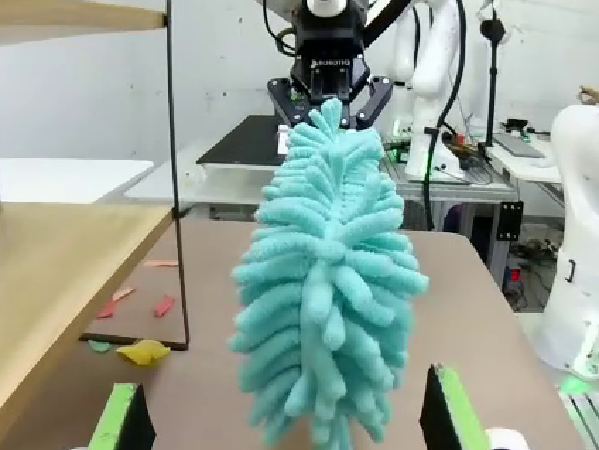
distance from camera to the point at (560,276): 2 ft
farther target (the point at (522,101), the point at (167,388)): the point at (522,101)
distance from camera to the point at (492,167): 6 ft
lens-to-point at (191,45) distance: 11 ft
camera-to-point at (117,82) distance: 10 ft
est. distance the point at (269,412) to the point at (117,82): 10 ft
